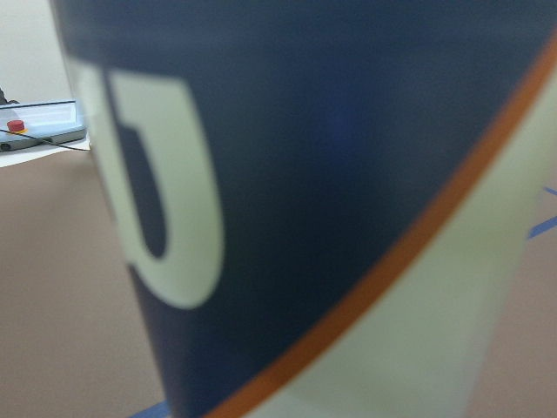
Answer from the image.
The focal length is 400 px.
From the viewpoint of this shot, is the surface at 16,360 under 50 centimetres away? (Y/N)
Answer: Y
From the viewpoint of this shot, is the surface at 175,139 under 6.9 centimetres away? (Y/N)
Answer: N
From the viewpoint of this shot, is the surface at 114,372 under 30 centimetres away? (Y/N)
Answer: Y
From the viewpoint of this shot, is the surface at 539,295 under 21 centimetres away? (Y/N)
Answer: N
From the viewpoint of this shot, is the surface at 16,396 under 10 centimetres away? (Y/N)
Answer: N
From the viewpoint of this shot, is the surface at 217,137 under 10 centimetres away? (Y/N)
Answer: N
